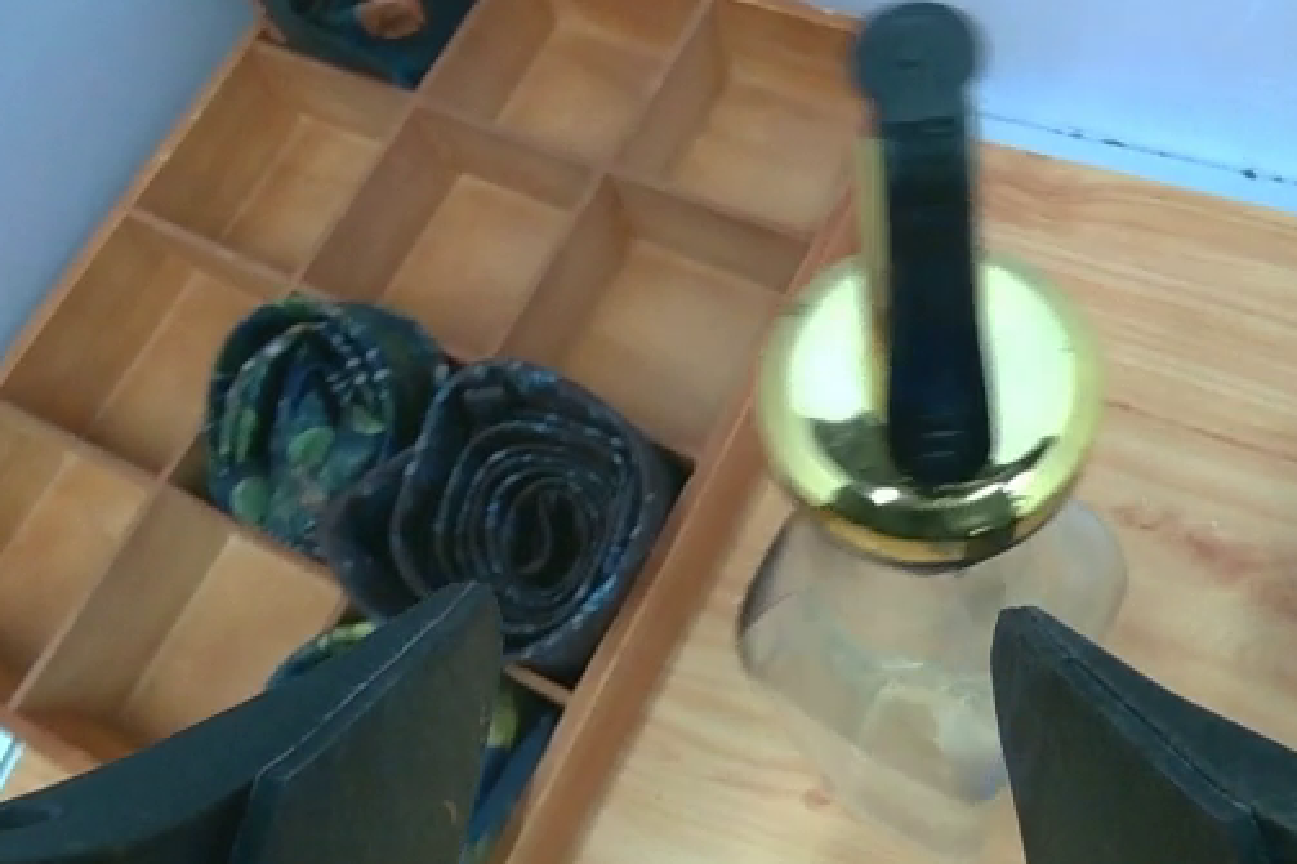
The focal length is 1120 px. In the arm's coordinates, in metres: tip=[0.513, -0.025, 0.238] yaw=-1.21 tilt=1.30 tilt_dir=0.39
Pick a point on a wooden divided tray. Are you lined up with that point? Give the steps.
Wooden divided tray: at (586, 205)
Going straight down, the gripper lands at: (838, 828)
Gap right in the image ≈ -0.080 m
Gap up in the image ≈ 0.201 m
Image right, in the arm's axes = (cos(yaw), sin(yaw)) = (cos(-1.21), sin(-1.21)) = (0.353, -0.936)
Image up, in the arm's axes = (-sin(yaw), cos(yaw)) = (0.936, 0.353)
Move = gap right · image right + gap up · image up = -0.080 · (0.353, -0.936) + 0.201 · (0.936, 0.353) = (0.160, 0.146) m
New position = tip + move = (0.513, -0.025) + (0.160, 0.146) = (0.673, 0.121) m
Length of the move = √(0.160² + 0.146²) = 0.217 m
Lined up (within 0.02 m)? 0.217 ≥ 0.02, so no
